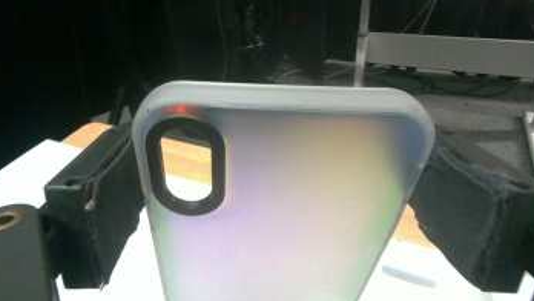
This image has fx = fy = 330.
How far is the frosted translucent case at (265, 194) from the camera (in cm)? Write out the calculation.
True size ≈ 6.3 cm
Edges: (145, 194), (410, 194)
Size in the image = 410 − 145 = 265 px
Distance = focal length × true size / size in the image = 330 × 6.3 / 265 = 7.8 cm
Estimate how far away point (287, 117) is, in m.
0.07
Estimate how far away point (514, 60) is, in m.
1.36
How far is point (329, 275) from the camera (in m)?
0.09
